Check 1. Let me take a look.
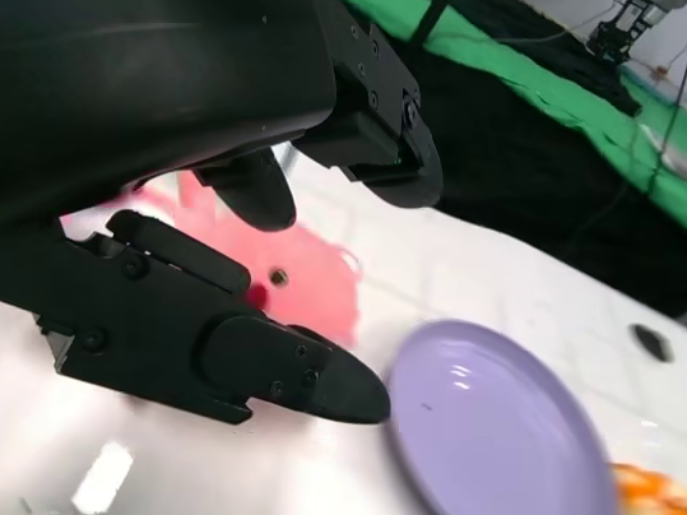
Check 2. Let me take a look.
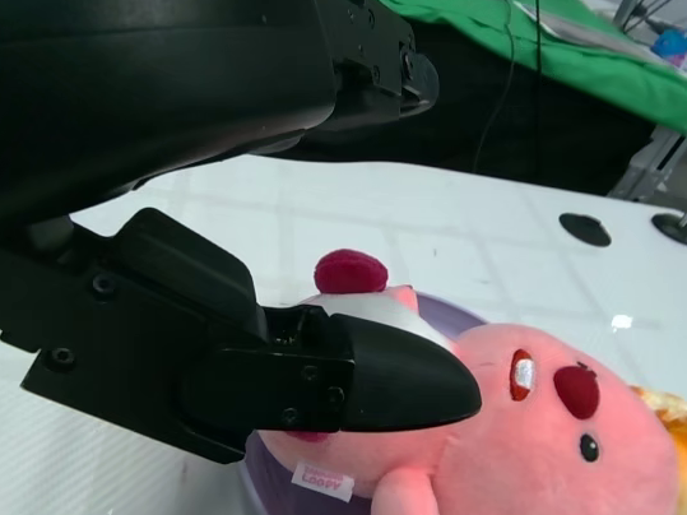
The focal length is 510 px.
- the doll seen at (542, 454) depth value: 7.3 inches
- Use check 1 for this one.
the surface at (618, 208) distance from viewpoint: 34.7 inches
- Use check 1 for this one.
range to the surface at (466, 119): 33.9 inches
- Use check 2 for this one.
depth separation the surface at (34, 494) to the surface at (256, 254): 6.3 inches
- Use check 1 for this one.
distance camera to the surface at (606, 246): 36.3 inches
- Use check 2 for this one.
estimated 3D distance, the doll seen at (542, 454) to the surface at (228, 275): 5.7 inches
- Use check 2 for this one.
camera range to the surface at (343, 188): 19.2 inches
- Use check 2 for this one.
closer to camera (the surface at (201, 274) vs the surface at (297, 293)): the surface at (201, 274)
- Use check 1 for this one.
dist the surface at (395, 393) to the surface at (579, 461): 6.6 inches
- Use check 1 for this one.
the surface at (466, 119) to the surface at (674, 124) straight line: 27.5 inches
